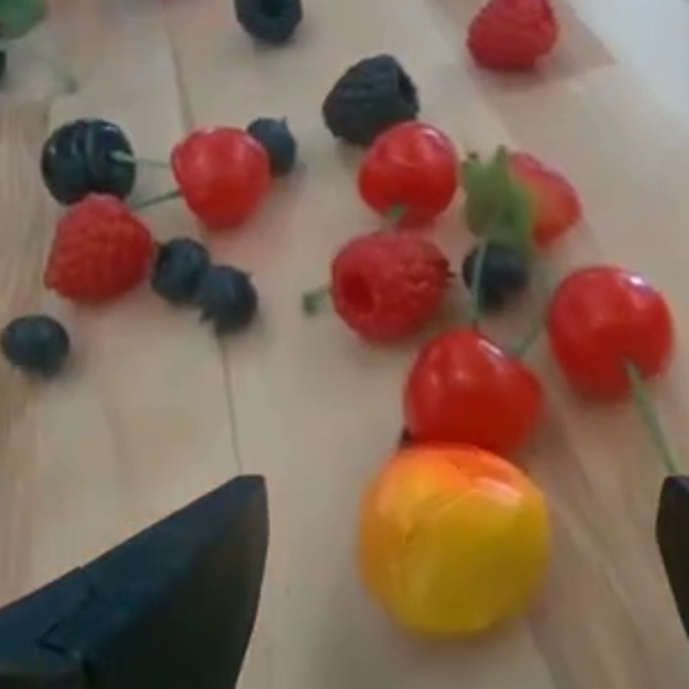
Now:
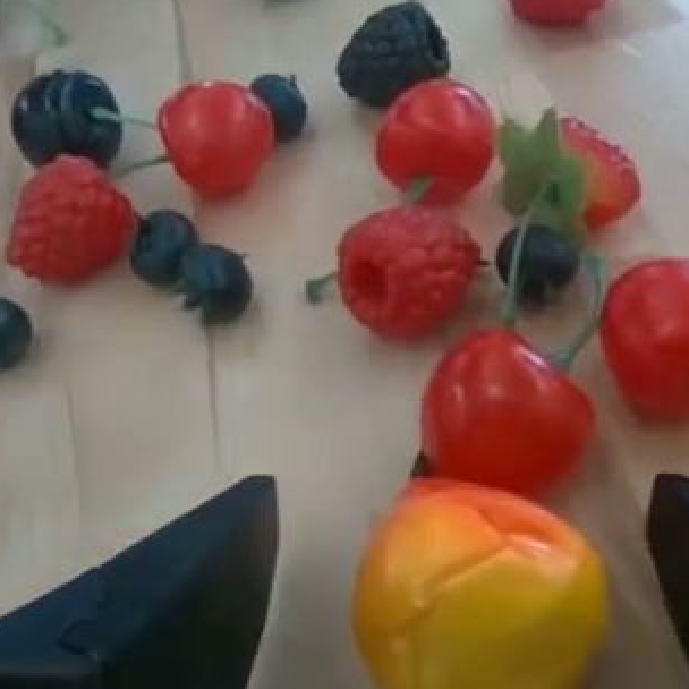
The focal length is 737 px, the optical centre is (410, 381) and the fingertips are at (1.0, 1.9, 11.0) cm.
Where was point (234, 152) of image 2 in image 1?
[237, 187]
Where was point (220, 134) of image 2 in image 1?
[225, 172]
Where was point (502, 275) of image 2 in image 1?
[467, 284]
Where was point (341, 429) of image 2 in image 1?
[336, 414]
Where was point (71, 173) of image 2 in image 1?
[100, 209]
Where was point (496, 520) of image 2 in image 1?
[465, 469]
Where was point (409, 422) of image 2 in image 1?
[393, 405]
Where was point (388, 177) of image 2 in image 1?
[370, 206]
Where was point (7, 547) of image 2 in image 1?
[63, 518]
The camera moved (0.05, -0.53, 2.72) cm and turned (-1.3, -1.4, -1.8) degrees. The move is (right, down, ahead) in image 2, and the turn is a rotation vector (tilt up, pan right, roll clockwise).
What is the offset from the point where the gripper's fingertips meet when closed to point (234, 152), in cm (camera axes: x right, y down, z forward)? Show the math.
In image 1: (237, 187)
Lens distortion: small
Corrected for the turn = (237, 187) rotated by (1.3, 1.4, 1.8) degrees = (261, 165)
Parallax in x = 261 − 234 = 27 px
Pixels from centre = 261 − 410 = -149 px
Depth = (focal length × move right − pixels from centre × move ahead) / parallax = (737 × 0.05 − (-149) × 2.72) / 27 = (36.85 − (-405.28)) / 27 = 442.13 / 27 = 16.4 cm
Right of the camera = (x − centre x) × depth / focal length = (234 − 410) × 16.4 / 737 = -3.9 cm
Down from the camera = (y − centre y) × depth / focal length = (152 − 381) × 16.4 / 737 = -5.1 cm
Offset = (right, down, depth) − fingertips = (-3.9, -5.1, 16.4) − (1.0, 1.9, 11.0) = (-4.9, -7.0, 5.4) cm
Between the fingers? no
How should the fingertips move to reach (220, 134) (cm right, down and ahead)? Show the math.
In image 1: (225, 172)
Lens distortion: small
Corrected for the turn = (225, 172) rotated by (1.3, 1.4, 1.8) degrees = (250, 150)
Parallax in x = 250 − 220 = 30 px
Pixels from centre = 250 − 410 = -160 px
Depth = (focal length × move right − pixels from centre × move ahead) / parallax = (737 × 0.05 − (-160) × 2.72) / 30 = (36.85 − (-435.2)) / 30 = 472.05 / 30 = 15.7 cm
Right of the camera = (x − centre x) × depth / focal length = (220 − 410) × 15.7 / 737 = -4.0 cm
Down from the camera = (y − centre y) × depth / focal length = (134 − 381) × 15.7 / 737 = -5.3 cm
Offset = (right, down, depth) − fingertips = (-4.0, -5.3, 15.7) − (1.0, 1.9, 11.0) = (-5.0, -7.2, 4.7) cm
Between the fingers? no
